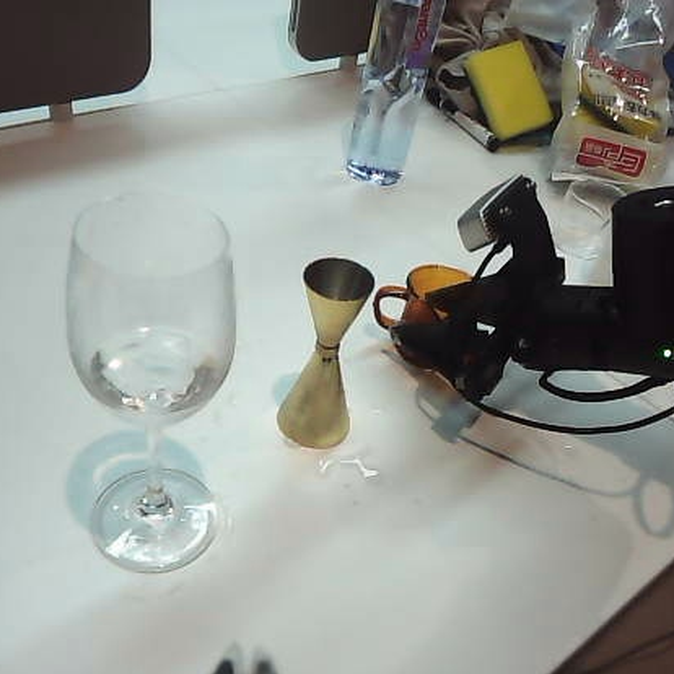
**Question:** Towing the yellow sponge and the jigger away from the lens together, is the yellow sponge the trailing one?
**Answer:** no

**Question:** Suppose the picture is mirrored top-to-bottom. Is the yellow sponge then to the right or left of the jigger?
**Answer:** right

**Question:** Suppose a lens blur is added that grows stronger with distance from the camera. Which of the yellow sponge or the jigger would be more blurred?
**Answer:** the yellow sponge

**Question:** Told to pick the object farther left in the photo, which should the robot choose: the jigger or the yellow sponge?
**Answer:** the jigger

